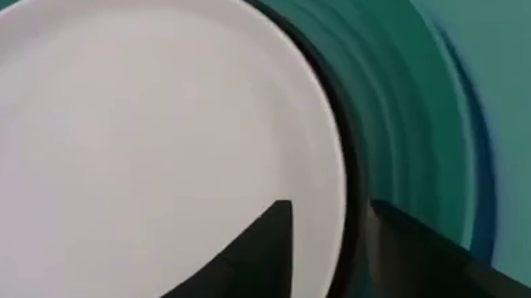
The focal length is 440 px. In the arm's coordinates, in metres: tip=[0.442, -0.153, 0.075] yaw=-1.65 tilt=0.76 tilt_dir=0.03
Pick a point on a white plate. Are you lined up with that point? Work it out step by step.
White plate: pixel (109, 128)
Going straight down, the gripper lands at: (331, 243)
Offset right in the image ≈ -0.089 m
Offset up in the image ≈ 0.050 m
Image right, in the arm's axes = (cos(yaw), sin(yaw)) = (cos(-1.65), sin(-1.65)) = (-0.079, -0.997)
Image up, in the arm's axes = (-sin(yaw), cos(yaw)) = (0.997, -0.079)
Move = offset right · image right + offset up · image up = -0.089 · (-0.079, -0.997) + 0.050 · (0.997, -0.079) = (0.057, 0.085) m
Target = tip + move = (0.442, -0.153) + (0.057, 0.085) = (0.499, -0.068) m
Distance to move = √(0.057² + 0.085²) = 0.102 m
Lined up (within 0.02 m)? 0.102 ≥ 0.02, so no
